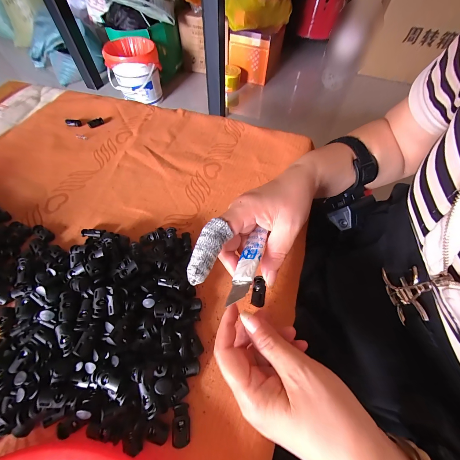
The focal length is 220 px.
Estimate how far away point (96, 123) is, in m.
0.394
